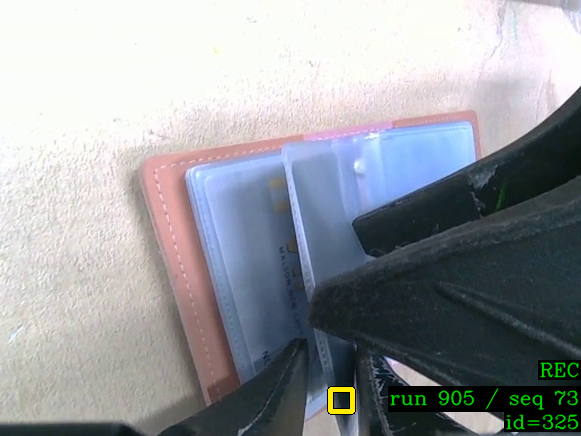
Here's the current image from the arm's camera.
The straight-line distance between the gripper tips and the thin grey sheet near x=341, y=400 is 1.8 centimeters.
